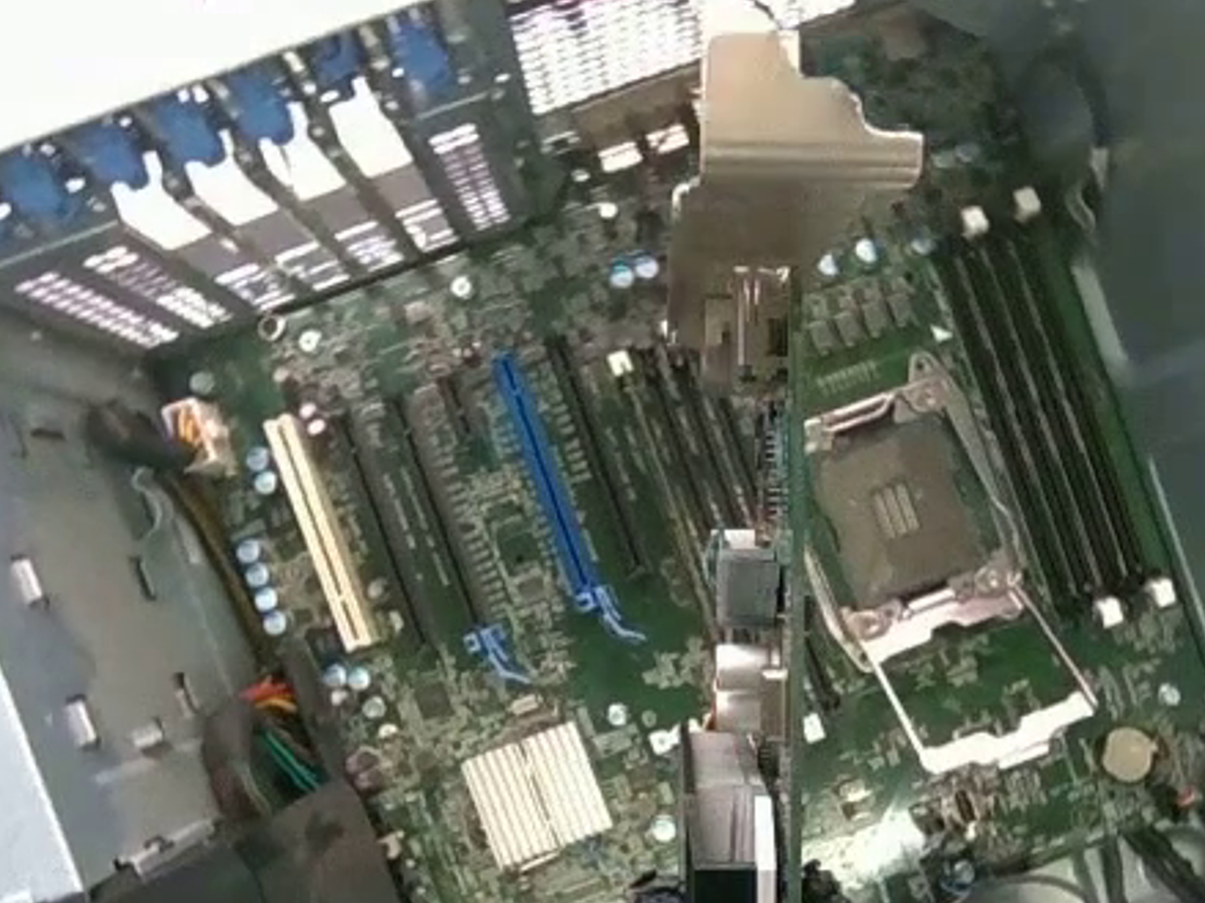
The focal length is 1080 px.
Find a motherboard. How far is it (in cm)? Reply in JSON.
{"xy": [478, 467], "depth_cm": 39.3}
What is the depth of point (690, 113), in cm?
37.4
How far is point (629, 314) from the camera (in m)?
0.393
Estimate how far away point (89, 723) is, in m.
0.273
